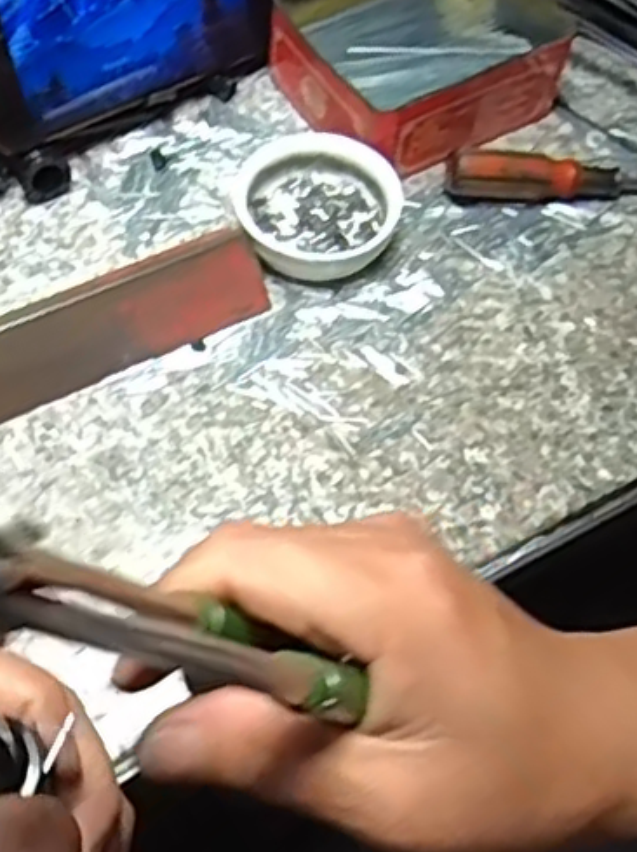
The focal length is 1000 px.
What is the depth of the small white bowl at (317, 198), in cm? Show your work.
Edges: (230, 202), (404, 202)
Physical size ≈ 7.8 cm
Size in pixels = 404 − 230 = 174 px
Depth = focal length × physical size ÷ size in pixels = 1000 × 7.8 ÷ 174 = 44.8 cm
